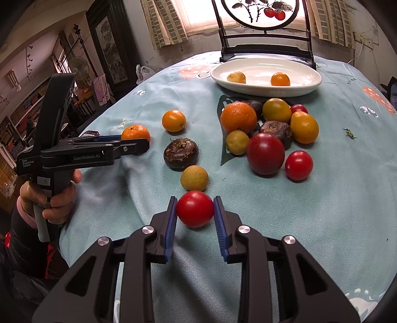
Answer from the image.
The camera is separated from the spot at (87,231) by 13.2 cm.
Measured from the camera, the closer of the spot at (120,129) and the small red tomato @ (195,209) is the small red tomato @ (195,209).
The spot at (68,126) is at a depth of 254.8 cm.
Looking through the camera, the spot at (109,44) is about 109.5 cm away.
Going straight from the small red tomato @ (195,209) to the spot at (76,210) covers 17.8 cm.
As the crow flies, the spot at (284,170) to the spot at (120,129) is 30.7 cm.
